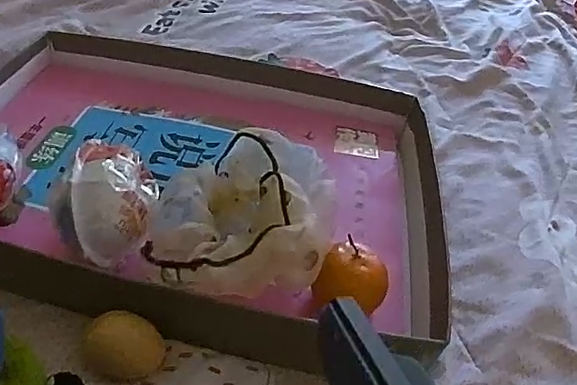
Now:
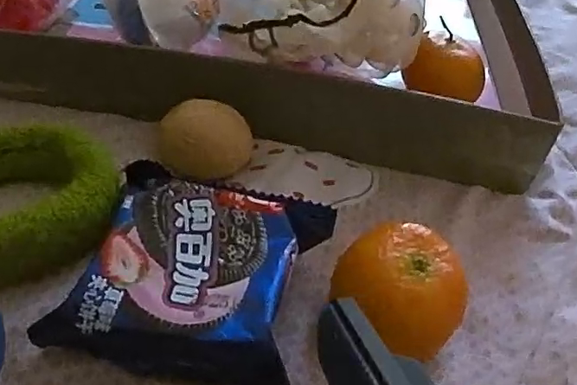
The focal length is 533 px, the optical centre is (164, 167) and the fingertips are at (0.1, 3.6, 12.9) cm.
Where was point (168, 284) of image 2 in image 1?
out of view
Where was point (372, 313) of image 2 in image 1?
out of view
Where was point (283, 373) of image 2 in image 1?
out of view
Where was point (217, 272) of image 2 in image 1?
out of view
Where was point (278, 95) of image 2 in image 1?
[190, 311]
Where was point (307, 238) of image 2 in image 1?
out of view
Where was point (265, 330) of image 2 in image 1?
out of view
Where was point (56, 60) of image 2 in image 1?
[2, 258]
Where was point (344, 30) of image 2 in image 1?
[246, 267]
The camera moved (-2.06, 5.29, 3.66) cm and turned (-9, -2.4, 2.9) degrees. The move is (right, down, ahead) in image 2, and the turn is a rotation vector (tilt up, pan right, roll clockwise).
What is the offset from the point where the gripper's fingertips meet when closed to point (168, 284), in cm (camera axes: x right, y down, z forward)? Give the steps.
In image 1: out of view, so can't triangulate
Estimated depth ~ 13.2 cm
Right of the camera = (x - centre x) * depth / focal length = (168 - 164) * 13.2 / 533 = 0.1 cm
Down from the camera = (y - centre y) * depth / focal length = (284 - 167) * 13.2 / 533 = 2.9 cm
From the fingertips = (right, down, depth) - fingertips = (0.1, 2.9, 13.2) - (0.1, 3.6, 12.9) = (0.0, -0.7, 0.3) cm
If I closed now, would that point be between the fingertips? yes
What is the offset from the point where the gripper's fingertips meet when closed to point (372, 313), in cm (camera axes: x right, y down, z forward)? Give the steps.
In image 1: out of view, so can't triangulate
Estimated depth ~ 12.7 cm
Right of the camera ~ 5.4 cm
Down from the camera ~ 3.8 cm
From the fingertips = (right, down, depth) - fingertips = (5.4, 3.8, 12.7) - (0.1, 3.6, 12.9) = (5.3, 0.2, -0.2) cm
If I closed now, would that point be between the fingertips? no
